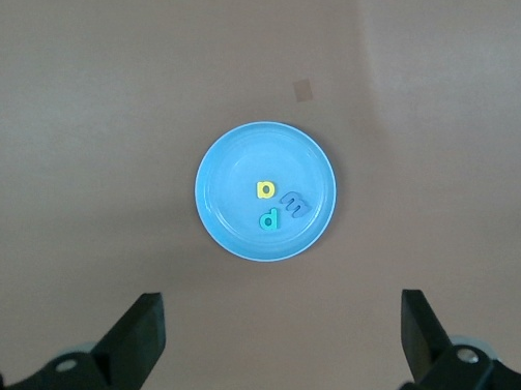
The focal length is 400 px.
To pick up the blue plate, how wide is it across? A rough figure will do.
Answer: about 20 cm
